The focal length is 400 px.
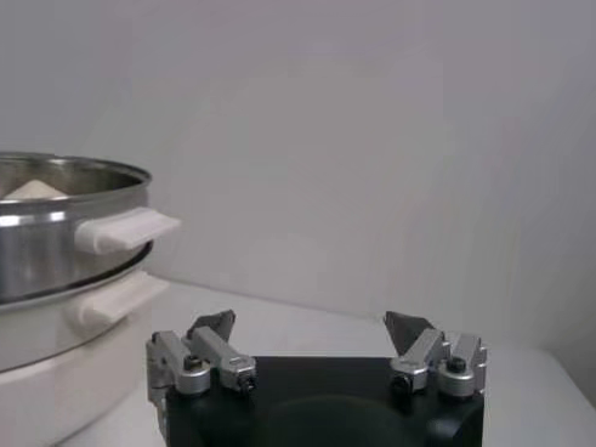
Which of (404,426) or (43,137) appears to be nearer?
(404,426)

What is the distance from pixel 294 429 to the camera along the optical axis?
12.3cm

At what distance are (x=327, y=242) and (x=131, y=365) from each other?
33.9cm

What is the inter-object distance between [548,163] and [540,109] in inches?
2.84

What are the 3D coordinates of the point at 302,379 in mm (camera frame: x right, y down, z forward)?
(2, 59, 152)

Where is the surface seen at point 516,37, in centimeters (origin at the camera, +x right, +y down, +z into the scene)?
(28.2, -24.0, 52.2)

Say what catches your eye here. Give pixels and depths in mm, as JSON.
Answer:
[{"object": "steamer", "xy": [10, 230], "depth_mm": 265}]

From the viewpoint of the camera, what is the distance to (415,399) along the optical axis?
144 millimetres

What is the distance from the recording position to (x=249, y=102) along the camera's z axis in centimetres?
61.2

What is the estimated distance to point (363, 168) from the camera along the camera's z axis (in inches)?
23.61

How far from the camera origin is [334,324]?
0.609 metres

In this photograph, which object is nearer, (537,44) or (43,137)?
(537,44)

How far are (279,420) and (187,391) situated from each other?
0.117 ft

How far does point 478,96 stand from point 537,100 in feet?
0.239

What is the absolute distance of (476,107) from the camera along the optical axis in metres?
0.550

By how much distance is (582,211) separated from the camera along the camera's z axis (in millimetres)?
553

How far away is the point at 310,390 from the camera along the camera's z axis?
145mm

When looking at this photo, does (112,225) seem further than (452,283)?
No
